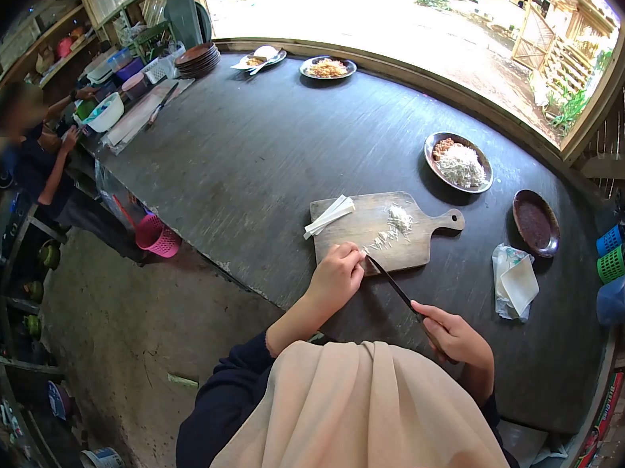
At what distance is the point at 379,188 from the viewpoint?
503 mm

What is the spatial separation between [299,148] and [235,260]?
301 mm

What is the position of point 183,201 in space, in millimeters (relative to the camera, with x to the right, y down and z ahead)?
(-311, -80, 531)

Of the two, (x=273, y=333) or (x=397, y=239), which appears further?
(x=397, y=239)

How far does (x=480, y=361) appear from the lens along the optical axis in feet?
0.858

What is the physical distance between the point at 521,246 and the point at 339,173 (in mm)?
482

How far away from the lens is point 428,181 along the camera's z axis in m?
0.500

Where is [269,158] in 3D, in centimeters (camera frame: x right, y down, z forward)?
(-10.1, -18.0, 55.5)

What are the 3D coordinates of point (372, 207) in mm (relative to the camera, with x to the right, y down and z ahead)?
(117, -53, 468)

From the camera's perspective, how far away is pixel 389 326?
391mm

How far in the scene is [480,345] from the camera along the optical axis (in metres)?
0.274

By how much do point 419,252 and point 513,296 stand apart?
0.244 metres

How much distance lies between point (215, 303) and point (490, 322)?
55.14 inches

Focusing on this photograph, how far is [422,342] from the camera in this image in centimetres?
37.3

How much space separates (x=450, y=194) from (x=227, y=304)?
4.308 feet

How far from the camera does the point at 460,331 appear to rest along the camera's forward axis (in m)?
0.291

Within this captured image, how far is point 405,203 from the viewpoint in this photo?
46.6cm

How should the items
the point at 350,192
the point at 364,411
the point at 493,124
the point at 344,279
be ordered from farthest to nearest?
the point at 493,124 > the point at 350,192 > the point at 344,279 > the point at 364,411

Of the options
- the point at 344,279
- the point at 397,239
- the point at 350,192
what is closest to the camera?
the point at 344,279

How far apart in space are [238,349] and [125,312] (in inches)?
63.52

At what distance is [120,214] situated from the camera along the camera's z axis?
1.150 metres

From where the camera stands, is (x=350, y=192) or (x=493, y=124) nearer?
(x=350, y=192)

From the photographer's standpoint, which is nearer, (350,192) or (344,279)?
(344,279)
